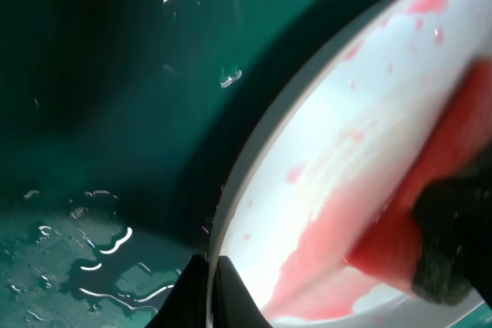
Query: How far is the plate at column 328, row 156 laterally from where the fingertips are?
Result: It comes to 0.039 m right.
Query: Would you say the tray at column 54, row 255 is less than 0.03 m from the gripper's fingertips? (yes/no)
Result: No
Query: Forward gap along the approach axis between gripper tips and the plate at column 328, row 156?
Result: Around 0.016 m forward.
